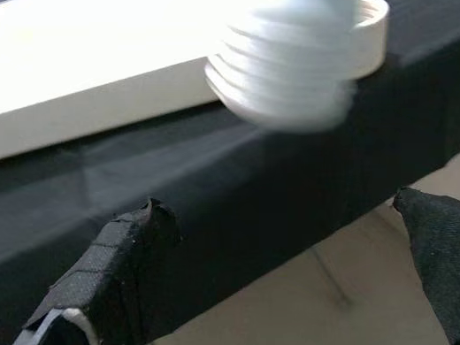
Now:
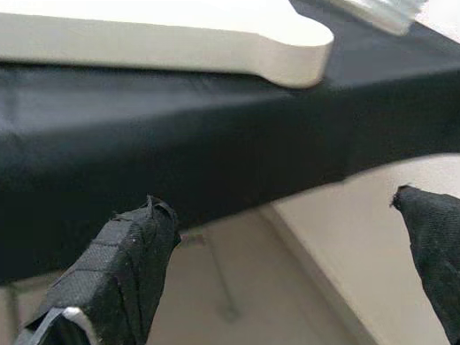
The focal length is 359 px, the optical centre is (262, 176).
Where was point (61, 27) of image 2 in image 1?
[108, 92]
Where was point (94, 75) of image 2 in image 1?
[150, 129]
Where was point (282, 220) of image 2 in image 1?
hidden
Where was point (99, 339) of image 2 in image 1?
on the gripper
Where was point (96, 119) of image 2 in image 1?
[158, 182]
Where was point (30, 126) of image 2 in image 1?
[99, 207]
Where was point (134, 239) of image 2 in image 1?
on the gripper
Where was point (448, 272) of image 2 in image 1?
on the gripper
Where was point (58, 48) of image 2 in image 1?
[112, 112]
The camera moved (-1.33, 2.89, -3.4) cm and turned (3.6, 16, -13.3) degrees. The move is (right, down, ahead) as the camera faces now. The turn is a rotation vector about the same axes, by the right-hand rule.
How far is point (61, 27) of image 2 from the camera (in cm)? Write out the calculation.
Same point in image 1: (108, 92)
Lens distortion: small
With the camera's turn undone = (108, 92) rotated by (-3.6, -16, 13.3) degrees = (1, 52)
Parallax in x = 1 - 61 = -60 px
Pixels from centre = 1 - 262 = -261 px
Depth = (focal length × move right - pixels from centre × move ahead) / parallax = (359 × (-1.33) - (-261) × (-3.4)) / (-60) = (-477.47 - 887.4) / (-60) = -1364.87 / (-60) = 22.7 cm
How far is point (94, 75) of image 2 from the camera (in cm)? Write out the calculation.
Same point in image 1: (150, 129)
Lens distortion: small
With the camera's turn undone = (150, 129) rotated by (-3.6, -16, 13.3) degrees = (43, 107)
Parallax in x = 43 - 94 = -51 px
Pixels from centre = 43 - 262 = -219 px
Depth = (focal length × move right - pixels from centre × move ahead) / parallax = (359 × (-1.33) - (-219) × (-3.4)) / (-51) = (-477.47 - 744.6) / (-51) = -1222.07 / (-51) = 24.0 cm
